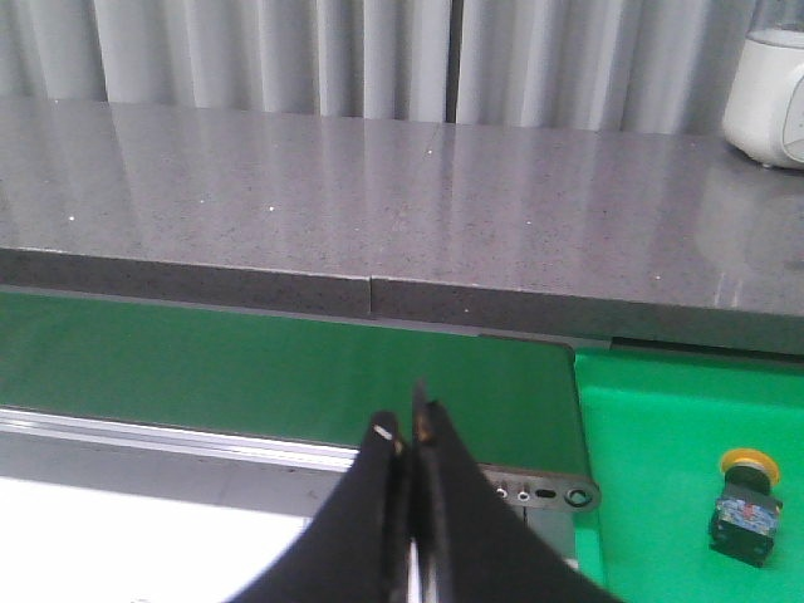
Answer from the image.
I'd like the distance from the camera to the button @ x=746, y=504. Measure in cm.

I'd estimate 42.2 centimetres.

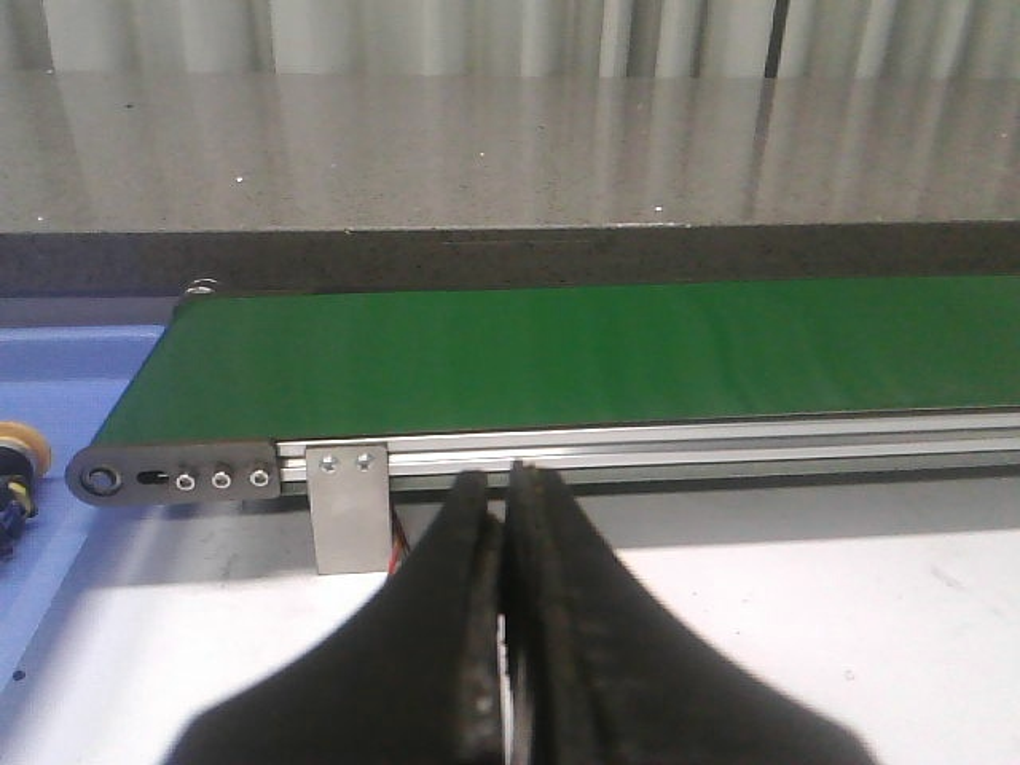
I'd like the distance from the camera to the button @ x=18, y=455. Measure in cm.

I'd estimate 37.9 centimetres.

